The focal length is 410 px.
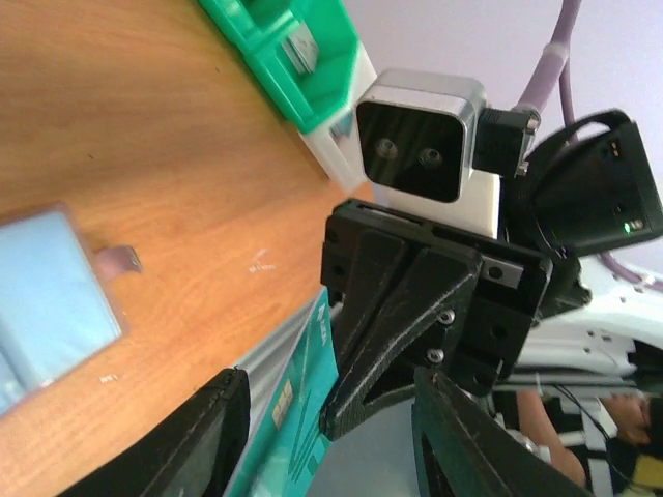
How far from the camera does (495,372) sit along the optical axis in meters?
0.176

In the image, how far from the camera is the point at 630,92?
0.584 m

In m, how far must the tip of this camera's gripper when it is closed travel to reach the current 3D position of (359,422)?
0.053

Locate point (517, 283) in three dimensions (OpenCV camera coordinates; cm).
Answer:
(7.9, 1.6, 16.8)

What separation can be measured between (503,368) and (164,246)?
0.902 feet

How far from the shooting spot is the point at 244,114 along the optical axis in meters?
0.456

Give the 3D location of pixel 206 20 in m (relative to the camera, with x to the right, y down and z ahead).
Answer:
(-0.127, -0.235, 0.419)

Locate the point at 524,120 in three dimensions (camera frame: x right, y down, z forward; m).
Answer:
(0.066, -0.042, 0.135)

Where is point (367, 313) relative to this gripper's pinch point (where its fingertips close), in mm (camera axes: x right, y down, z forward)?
(14, -9, 54)

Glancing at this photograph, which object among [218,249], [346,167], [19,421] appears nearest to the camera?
[19,421]

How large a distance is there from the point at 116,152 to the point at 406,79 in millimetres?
255

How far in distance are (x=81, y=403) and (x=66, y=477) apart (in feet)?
0.145

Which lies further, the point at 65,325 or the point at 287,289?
the point at 287,289

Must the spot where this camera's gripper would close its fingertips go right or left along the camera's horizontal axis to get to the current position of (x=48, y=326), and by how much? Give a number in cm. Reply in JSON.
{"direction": "left", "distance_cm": 17.1}

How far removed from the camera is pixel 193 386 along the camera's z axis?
34.9 cm

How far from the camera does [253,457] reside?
0.087 meters

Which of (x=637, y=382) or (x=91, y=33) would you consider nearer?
(x=91, y=33)

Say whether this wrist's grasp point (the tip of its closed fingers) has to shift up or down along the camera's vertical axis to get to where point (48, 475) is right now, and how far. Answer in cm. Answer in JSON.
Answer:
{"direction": "down", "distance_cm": 10.7}

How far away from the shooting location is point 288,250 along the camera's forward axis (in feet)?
1.639

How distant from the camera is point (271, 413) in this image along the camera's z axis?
3.70 inches

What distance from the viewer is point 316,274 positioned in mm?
549

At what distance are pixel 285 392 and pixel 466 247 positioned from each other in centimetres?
10.2

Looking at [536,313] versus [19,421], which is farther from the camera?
[19,421]

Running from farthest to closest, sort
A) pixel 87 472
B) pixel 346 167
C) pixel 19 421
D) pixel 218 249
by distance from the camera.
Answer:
pixel 346 167 > pixel 218 249 > pixel 87 472 > pixel 19 421

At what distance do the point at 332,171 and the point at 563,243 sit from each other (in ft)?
1.245

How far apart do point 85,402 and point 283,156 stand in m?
0.343

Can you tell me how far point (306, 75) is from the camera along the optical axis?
0.562 m
